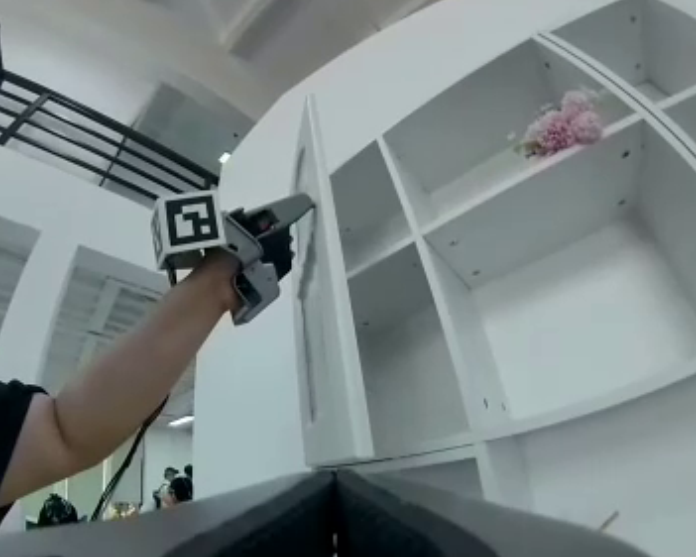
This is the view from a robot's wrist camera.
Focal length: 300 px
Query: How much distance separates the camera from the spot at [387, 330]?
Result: Roughly 73.7 cm
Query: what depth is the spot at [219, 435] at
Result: Roughly 109.2 cm
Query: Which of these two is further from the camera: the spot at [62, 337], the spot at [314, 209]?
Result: The spot at [62, 337]
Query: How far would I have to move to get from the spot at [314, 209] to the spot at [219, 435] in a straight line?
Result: Roughly 114.0 cm
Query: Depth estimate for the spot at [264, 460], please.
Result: Roughly 85.5 cm
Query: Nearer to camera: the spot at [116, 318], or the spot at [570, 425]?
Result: The spot at [570, 425]
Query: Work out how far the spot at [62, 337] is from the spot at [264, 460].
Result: Roughly 249.4 cm
